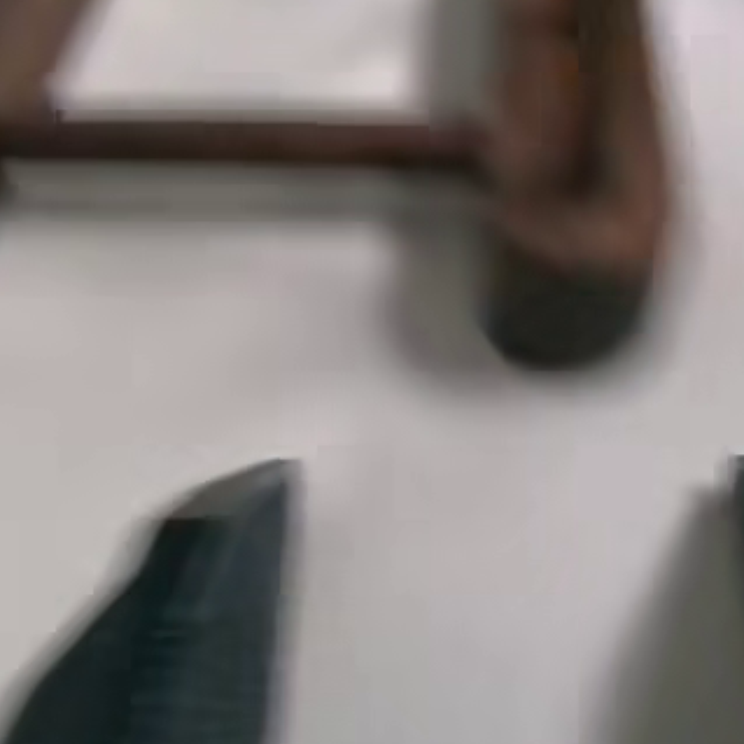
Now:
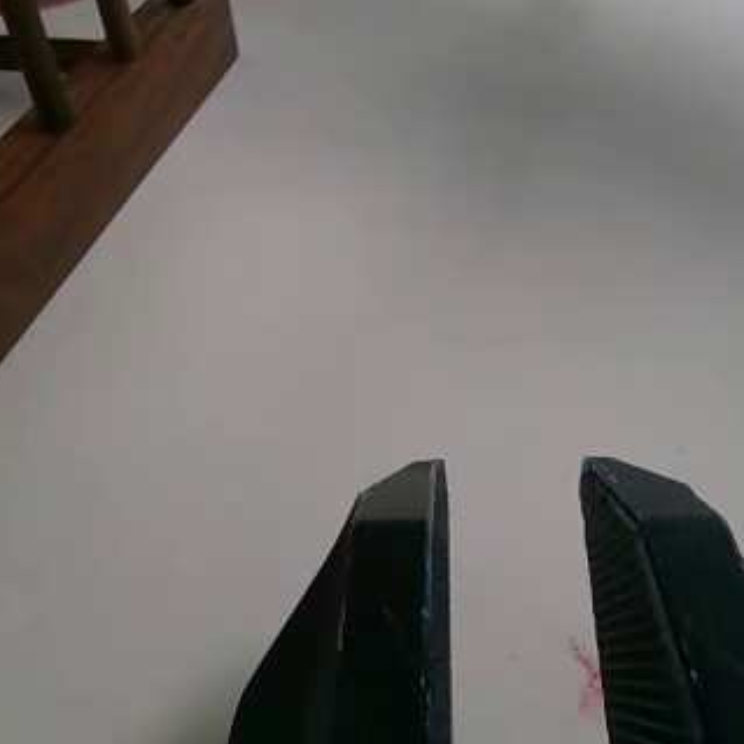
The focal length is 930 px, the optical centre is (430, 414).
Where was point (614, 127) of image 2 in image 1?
out of view
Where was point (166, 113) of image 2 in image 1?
out of view
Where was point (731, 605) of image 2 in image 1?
on the gripper
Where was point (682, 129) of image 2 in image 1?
out of view
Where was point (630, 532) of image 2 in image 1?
on the gripper
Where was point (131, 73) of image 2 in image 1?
out of view
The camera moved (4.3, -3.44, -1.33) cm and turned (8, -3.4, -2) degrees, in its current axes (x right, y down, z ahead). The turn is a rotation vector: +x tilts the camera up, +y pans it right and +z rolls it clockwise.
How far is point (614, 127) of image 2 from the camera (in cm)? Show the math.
In image 1: out of view, so can't triangulate
Estimated depth ~ 24.1 cm
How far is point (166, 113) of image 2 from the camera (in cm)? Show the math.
In image 1: out of view, so can't triangulate
Estimated depth ~ 23.9 cm
